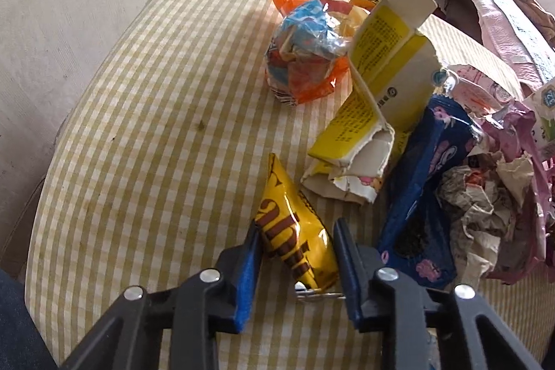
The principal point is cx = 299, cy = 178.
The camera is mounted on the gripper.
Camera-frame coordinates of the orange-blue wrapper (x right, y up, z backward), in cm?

(0.5, 5.0, -11.9)

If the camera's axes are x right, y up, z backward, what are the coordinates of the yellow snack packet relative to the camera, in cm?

(-0.2, -2.8, -10.2)

